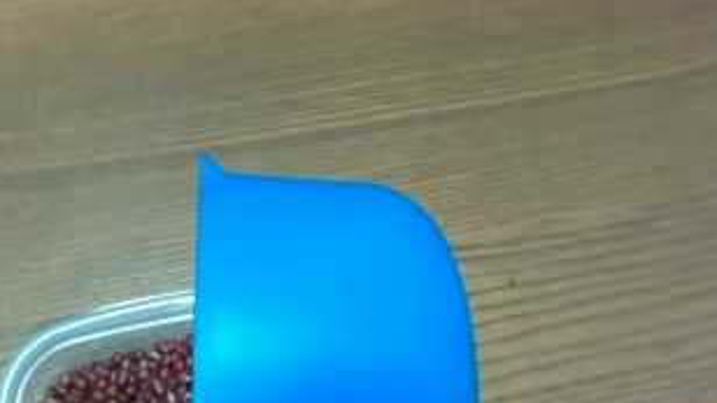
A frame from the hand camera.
Where along the depth axis is the surface at (157, 369), counting from the camera in cm?
34.4 centimetres
depth of the surface at (31, 1)
Use cm.
47.0 centimetres
Which is farther from the spot the photo was taken from, the surface at (590, 1) or the surface at (240, 145)?
The surface at (590, 1)
How far apart, point to point, are the surface at (576, 366) and the surface at (373, 175) in cm?
15.3 centimetres
How distant is the surface at (71, 94) from the surface at (590, 1) in cm?
34.5 centimetres
